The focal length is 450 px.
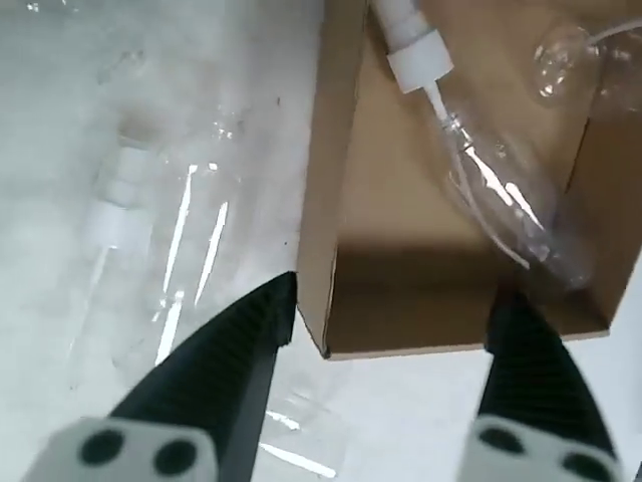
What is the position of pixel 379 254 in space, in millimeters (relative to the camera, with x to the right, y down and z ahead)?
(25, 7, 227)

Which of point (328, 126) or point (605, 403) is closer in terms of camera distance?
point (328, 126)

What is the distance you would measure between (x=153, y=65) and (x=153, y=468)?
15.4cm

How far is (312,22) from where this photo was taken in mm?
189

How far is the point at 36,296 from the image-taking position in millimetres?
187

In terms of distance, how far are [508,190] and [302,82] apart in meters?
0.122

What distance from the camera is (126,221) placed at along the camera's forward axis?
0.619 ft

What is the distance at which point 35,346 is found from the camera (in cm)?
19.3

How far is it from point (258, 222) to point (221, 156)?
0.109 feet

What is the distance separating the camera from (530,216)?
0.811 feet

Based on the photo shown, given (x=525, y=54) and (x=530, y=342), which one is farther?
(x=525, y=54)

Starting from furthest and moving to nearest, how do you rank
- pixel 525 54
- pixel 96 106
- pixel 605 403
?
pixel 605 403 > pixel 525 54 > pixel 96 106

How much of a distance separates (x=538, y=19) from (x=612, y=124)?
6.8 centimetres

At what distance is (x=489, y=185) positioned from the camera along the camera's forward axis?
0.235 m

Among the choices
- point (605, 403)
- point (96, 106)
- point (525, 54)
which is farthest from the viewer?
point (605, 403)

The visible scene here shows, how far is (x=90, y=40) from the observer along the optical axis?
0.169m

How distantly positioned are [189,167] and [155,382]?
4.64 inches

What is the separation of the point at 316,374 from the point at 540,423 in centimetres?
16.8

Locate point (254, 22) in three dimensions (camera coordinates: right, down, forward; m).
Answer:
(-0.031, -0.088, 0.182)

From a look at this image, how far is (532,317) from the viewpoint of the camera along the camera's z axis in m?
0.110

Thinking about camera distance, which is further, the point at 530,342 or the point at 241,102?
the point at 241,102

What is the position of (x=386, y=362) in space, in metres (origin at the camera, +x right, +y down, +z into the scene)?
(0.031, 0.066, 0.248)

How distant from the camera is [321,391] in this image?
0.241 meters
